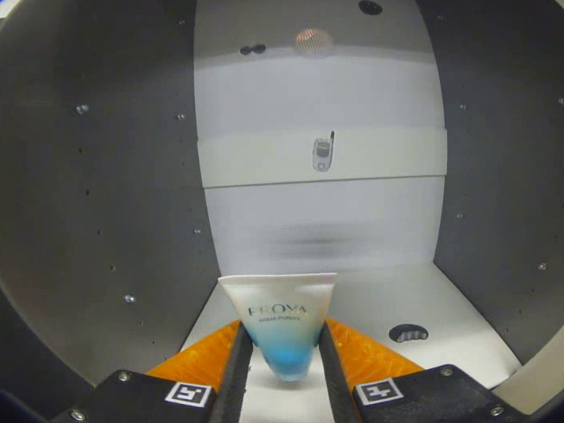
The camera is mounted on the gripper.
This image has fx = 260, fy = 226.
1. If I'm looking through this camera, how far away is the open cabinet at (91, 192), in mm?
139 mm
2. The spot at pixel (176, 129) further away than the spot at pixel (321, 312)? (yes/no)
yes
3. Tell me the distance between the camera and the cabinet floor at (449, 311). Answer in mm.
246 mm
